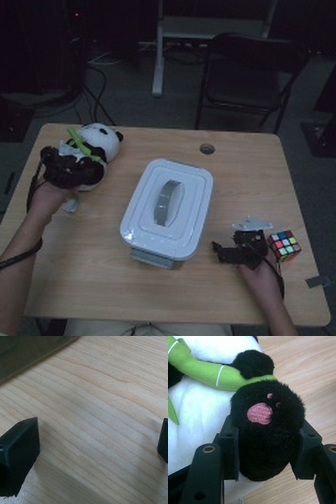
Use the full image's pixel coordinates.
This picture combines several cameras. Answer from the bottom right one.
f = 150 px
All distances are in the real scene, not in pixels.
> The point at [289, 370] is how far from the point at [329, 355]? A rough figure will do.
0.09 m.
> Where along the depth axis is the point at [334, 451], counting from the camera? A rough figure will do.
0.07 m.
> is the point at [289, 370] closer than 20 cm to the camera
No.
